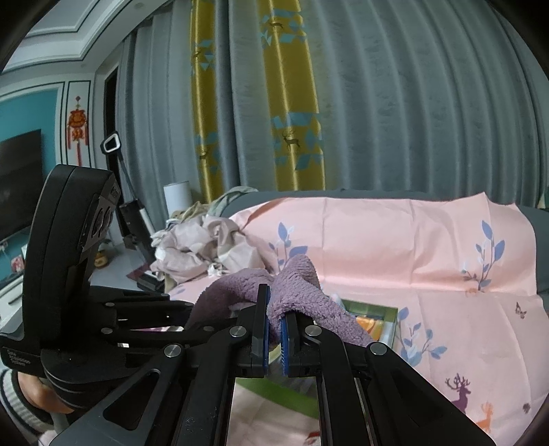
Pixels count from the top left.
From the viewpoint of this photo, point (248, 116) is 93 centimeters away.
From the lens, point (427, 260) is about 43 centimeters away.
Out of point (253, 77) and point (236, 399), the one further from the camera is point (253, 77).
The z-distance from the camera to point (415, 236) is 45 centimeters.
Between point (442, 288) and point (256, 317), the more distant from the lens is point (442, 288).
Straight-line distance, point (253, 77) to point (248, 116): 22 centimeters.
